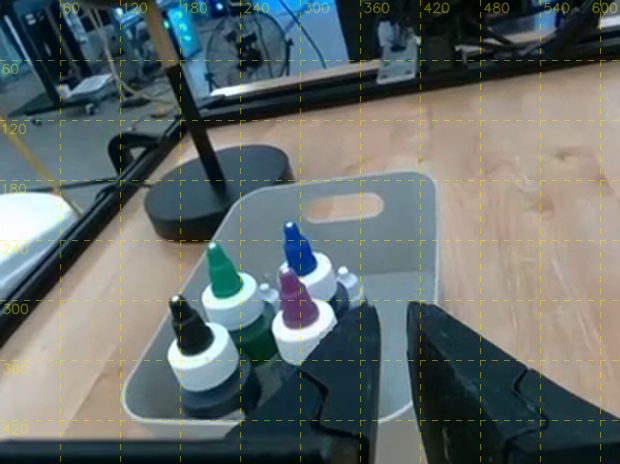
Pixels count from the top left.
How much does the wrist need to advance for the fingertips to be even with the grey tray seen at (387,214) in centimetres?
25.8

